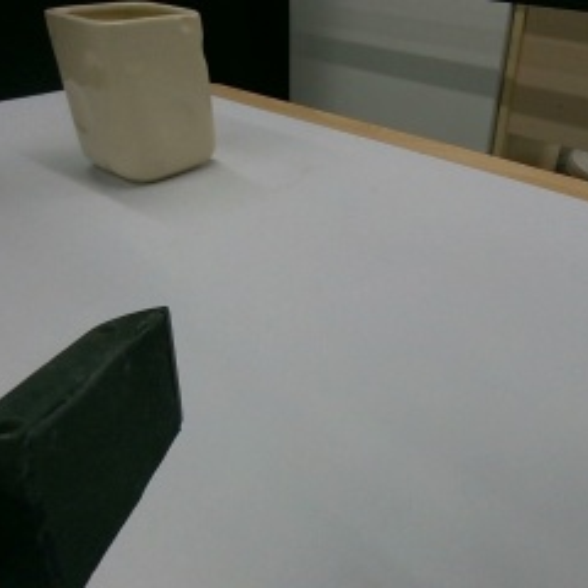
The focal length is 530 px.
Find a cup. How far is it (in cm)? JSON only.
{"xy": [138, 84], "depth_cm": 34.4}
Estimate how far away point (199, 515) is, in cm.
17.1
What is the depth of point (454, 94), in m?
1.50
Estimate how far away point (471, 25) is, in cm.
138.8
